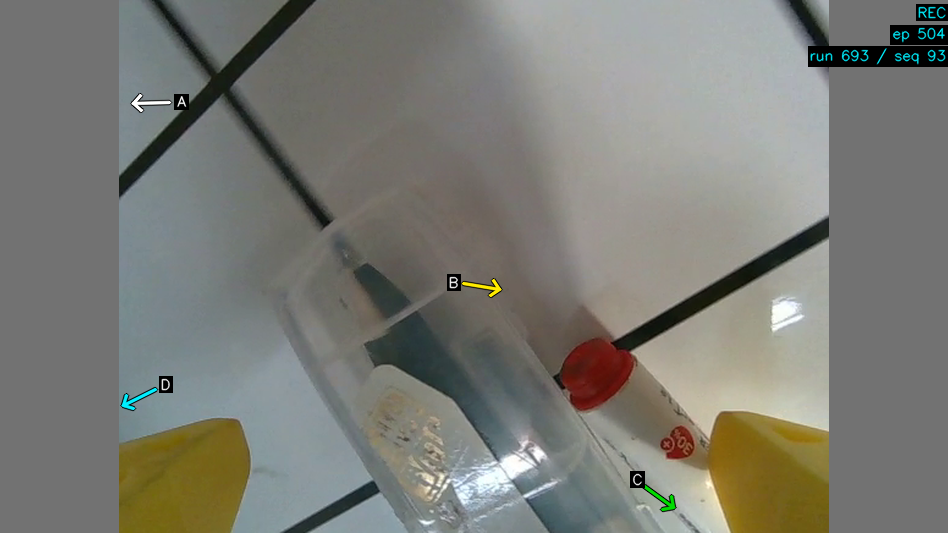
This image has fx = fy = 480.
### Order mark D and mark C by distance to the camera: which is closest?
mark C

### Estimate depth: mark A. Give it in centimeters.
11.2

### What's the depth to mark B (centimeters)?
10.8

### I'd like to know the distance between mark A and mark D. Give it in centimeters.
8.3

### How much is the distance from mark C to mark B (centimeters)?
6.1

